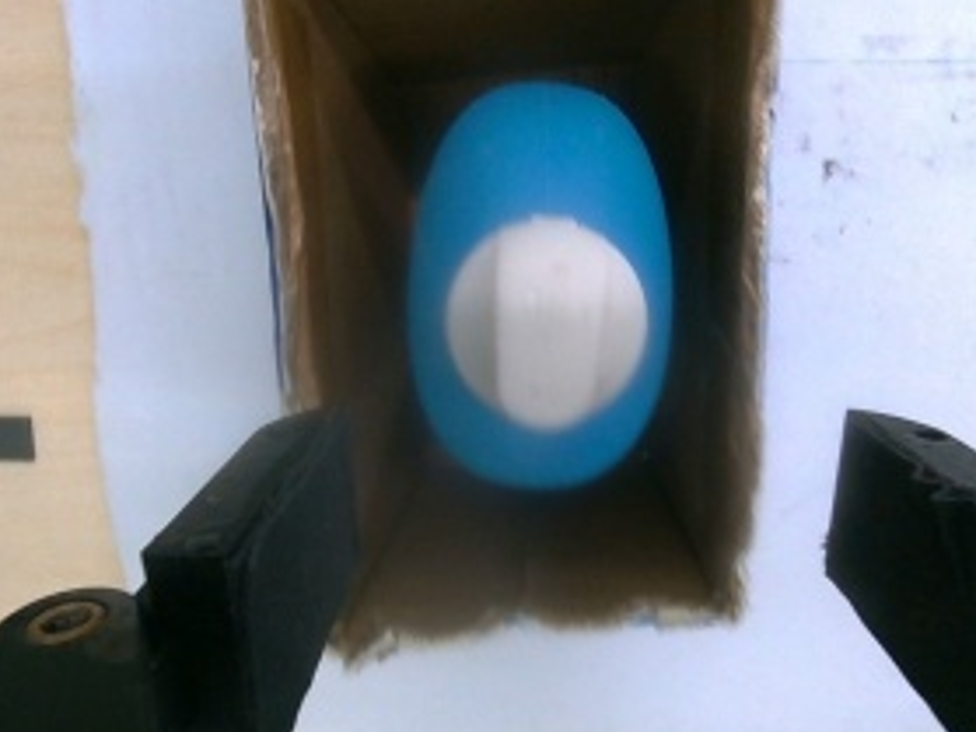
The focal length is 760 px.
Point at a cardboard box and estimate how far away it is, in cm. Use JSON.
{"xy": [617, 551], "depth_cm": 19.0}
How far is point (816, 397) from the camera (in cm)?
32.0
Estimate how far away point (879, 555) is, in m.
0.09
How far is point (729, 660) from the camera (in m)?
0.34
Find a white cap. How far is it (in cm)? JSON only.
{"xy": [547, 302], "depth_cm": 11.6}
